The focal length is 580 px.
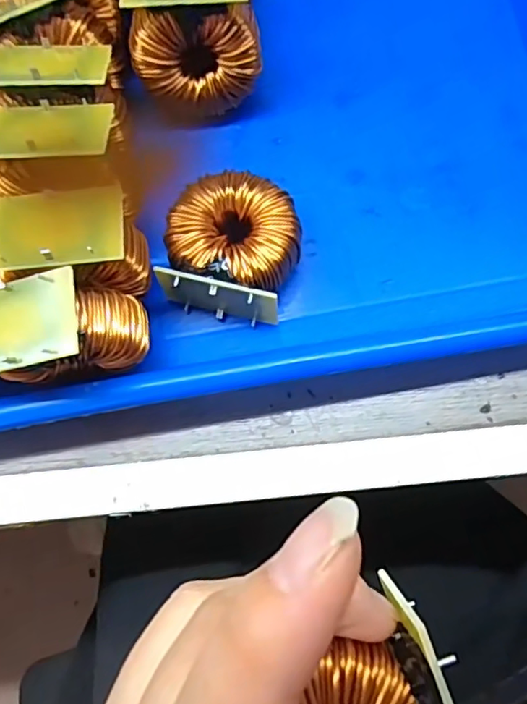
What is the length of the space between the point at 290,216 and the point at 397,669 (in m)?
0.17

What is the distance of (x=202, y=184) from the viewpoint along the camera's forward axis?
0.25m

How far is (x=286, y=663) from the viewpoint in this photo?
7.4cm

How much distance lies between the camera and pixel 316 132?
276 millimetres

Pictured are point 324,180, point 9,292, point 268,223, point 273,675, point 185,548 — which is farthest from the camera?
point 185,548

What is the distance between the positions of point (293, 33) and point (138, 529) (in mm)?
303

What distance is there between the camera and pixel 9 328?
19.9 cm

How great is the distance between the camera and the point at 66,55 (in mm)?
237

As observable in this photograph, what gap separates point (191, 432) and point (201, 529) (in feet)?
0.55

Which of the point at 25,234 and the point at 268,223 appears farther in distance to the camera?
the point at 268,223

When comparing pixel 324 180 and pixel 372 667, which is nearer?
pixel 372 667

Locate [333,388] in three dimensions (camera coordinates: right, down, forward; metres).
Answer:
(0.030, 0.016, 0.249)

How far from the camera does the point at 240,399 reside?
0.25 meters

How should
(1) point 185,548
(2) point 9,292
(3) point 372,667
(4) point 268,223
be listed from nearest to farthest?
(3) point 372,667, (2) point 9,292, (4) point 268,223, (1) point 185,548

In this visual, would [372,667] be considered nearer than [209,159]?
Yes

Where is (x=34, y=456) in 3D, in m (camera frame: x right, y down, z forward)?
(-0.097, 0.044, 0.248)

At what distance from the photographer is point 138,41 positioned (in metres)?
0.24

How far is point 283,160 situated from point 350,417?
12.4cm

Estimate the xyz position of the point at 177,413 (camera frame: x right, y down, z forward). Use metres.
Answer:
(-0.036, 0.026, 0.248)

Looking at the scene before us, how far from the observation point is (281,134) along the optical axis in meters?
0.28

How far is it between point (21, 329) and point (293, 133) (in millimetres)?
158

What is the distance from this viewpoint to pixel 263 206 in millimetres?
242
